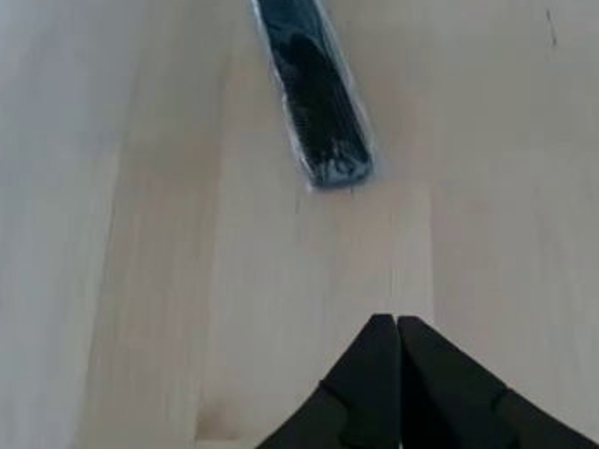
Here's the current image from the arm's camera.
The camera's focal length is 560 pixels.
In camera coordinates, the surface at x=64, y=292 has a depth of 24.2 cm.
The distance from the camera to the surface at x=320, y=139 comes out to 25.0 cm.
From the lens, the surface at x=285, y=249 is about 24.0 cm away.
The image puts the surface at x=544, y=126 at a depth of 25.3 cm.
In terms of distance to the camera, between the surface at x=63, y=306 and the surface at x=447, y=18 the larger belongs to the surface at x=447, y=18.
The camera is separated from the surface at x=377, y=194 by 24.7 cm.
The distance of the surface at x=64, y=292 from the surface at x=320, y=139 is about 12.6 cm.
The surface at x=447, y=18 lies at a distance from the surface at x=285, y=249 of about 14.7 cm.
